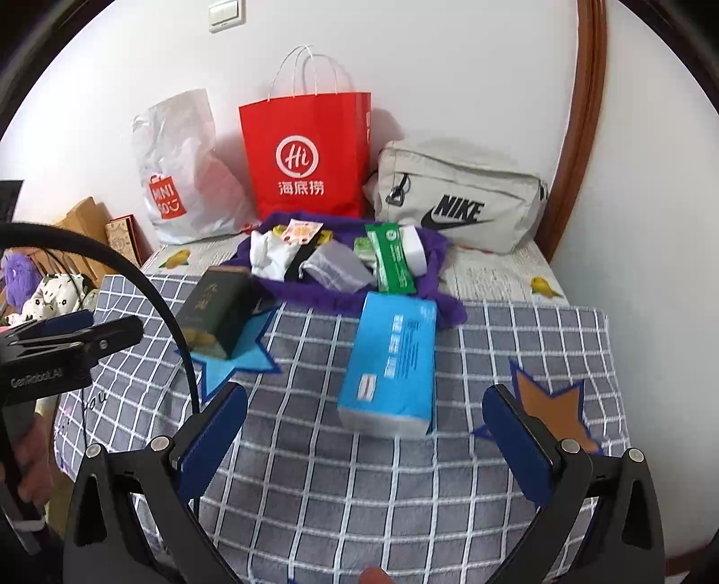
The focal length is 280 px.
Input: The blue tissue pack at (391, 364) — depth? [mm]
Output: 266 mm.
